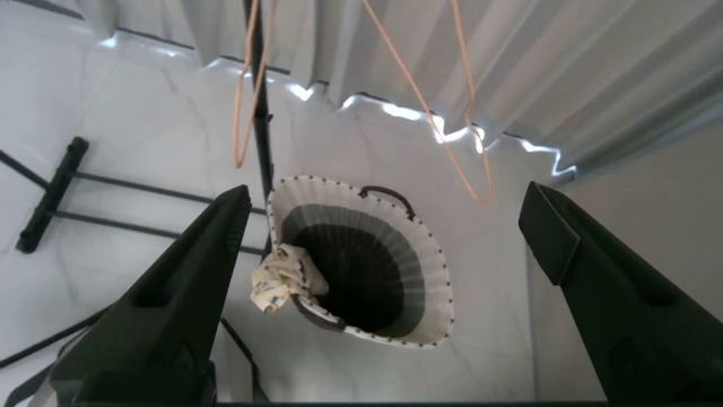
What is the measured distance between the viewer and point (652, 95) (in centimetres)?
122.2

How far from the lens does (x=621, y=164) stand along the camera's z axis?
1172 millimetres

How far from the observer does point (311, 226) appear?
1.164 meters

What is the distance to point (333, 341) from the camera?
3.978ft

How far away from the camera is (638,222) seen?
1.064 metres

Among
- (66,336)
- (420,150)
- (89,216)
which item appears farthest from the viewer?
(420,150)

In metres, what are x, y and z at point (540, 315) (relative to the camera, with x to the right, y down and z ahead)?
(0.665, 0.404, 1.318)

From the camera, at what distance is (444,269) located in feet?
2.898

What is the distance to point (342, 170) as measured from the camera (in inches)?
56.74

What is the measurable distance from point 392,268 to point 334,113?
704 millimetres

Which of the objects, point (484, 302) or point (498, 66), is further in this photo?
point (484, 302)

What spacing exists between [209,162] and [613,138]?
157.6 cm

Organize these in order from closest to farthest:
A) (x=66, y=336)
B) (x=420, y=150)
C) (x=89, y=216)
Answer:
(x=66, y=336), (x=89, y=216), (x=420, y=150)

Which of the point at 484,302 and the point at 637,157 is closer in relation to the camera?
the point at 637,157

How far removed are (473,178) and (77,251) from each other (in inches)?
57.71

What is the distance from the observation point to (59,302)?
3.626 feet

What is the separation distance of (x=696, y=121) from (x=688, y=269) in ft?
1.526

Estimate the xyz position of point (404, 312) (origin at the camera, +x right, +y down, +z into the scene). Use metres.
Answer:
(0.141, 0.323, 1.093)

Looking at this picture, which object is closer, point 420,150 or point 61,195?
point 61,195

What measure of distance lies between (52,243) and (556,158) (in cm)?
197.4

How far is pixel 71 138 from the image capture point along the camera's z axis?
128.8 centimetres

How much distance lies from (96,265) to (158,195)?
0.290 m

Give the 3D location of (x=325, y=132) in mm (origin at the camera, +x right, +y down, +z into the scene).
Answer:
(-128, -290, 1482)
